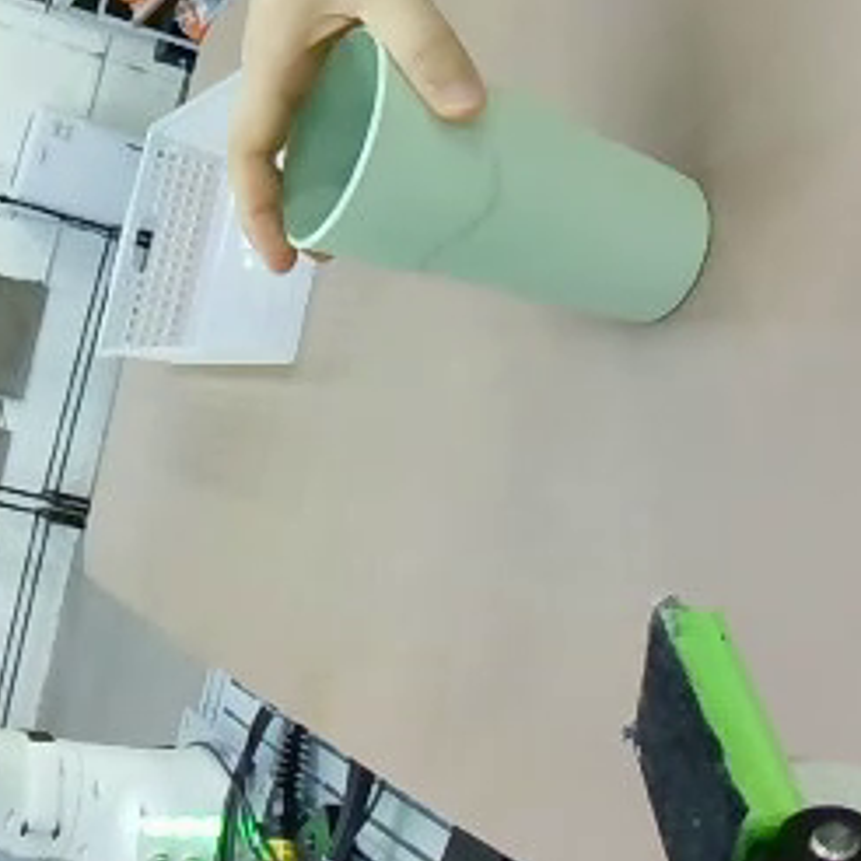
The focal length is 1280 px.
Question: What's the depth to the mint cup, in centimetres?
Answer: 45.6 cm

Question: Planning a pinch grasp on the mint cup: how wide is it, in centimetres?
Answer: 7.0 cm

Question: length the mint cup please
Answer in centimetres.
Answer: 17.0 cm

